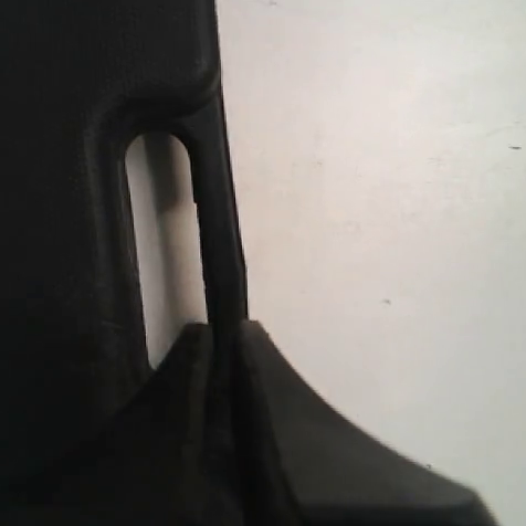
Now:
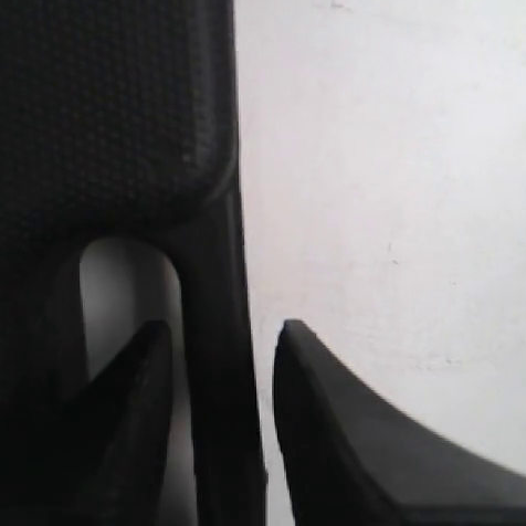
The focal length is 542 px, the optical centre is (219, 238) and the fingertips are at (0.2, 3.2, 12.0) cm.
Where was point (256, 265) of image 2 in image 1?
[236, 159]
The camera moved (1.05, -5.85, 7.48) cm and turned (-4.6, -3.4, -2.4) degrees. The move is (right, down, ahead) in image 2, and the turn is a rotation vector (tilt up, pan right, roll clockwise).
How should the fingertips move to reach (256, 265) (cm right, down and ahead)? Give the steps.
Same point in image 1: (236, 159)
Lens distortion: small
Without the rotation = (236, 159) rotated by (4.6, 3.4, 2.4) degrees = (273, 115)
Disparity in y = 115 - 265 = -150 px
Pixels from centre = 115 - 238 = -123 px
Depth = (focal length * move down - pixels from centre * move ahead) / disparity = (542 * (-5.85) - (-123) * 7.48) / (-150) = (-3170.7 - (-920.04)) / (-150) = -2250.66 / (-150) = 15.0 cm
Right of the camera = (x - centre x) * depth / focal length = (256 - 219) * 15.0 / 542 = 1.0 cm
Down from the camera = (y - centre y) * depth / focal length = (265 - 238) * 15.0 / 542 = 0.7 cm
From the fingertips = (right, down, depth) - fingertips = (1.0, 0.7, 15.0) - (0.2, 3.2, 12.0) = (0.8, -2.5, 3.0) cm
Is that point where the fingertips would close? no
